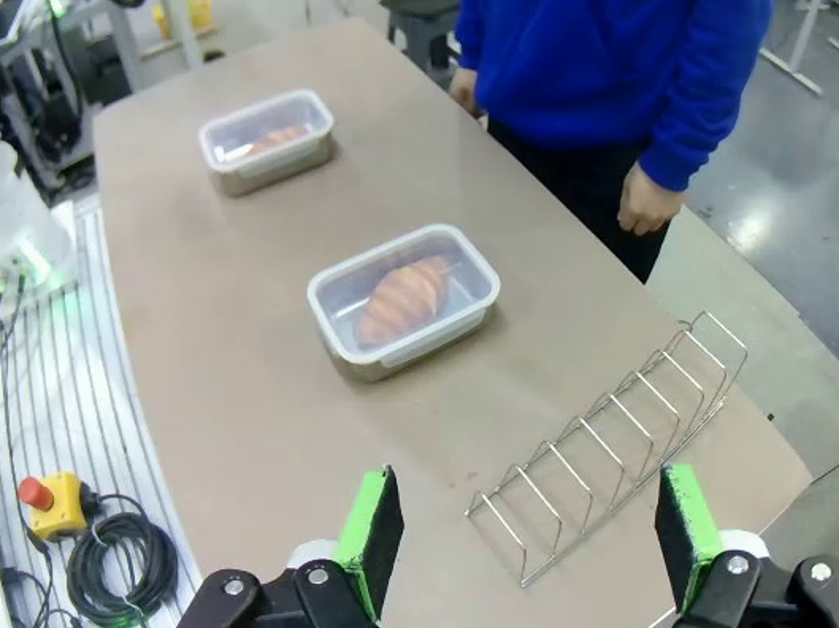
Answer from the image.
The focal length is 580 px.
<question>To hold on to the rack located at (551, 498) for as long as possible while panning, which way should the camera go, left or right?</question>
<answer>Right</answer>
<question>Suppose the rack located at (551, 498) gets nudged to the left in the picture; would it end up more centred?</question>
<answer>Yes</answer>
